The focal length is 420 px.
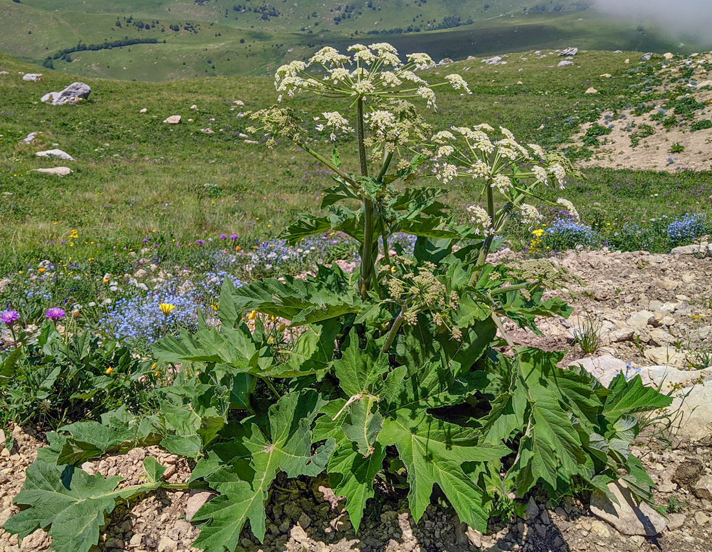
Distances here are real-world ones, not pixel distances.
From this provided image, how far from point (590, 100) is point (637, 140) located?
40.6 ft

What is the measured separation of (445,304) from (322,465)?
1011 millimetres

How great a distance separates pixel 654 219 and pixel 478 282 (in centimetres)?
749

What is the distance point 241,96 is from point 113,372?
3515 cm

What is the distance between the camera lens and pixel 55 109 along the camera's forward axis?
88.2ft

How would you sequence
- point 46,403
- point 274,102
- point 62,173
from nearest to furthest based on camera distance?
point 46,403 < point 62,173 < point 274,102

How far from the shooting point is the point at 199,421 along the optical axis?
2.65 metres

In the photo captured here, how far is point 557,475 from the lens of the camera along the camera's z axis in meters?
2.30

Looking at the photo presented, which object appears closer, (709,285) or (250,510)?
(250,510)

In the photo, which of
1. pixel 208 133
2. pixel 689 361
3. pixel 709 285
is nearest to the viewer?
pixel 689 361

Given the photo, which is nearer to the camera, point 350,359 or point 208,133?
point 350,359

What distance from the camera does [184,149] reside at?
74.9 feet

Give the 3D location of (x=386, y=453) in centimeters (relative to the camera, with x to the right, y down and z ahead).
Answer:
(21, 119, 280)

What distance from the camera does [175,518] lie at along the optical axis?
2.43m

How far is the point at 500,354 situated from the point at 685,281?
3.47 metres

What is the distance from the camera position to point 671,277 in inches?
192

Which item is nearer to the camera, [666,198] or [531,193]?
[531,193]

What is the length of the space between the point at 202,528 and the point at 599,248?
21.9 feet

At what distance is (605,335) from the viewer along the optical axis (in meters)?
3.94

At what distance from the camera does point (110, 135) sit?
23.5 meters

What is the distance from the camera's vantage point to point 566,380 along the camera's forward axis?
2436mm

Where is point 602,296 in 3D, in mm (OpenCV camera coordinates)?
(2745, 231, 4672)

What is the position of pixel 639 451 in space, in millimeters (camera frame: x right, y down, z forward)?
(1919, 1186, 2834)
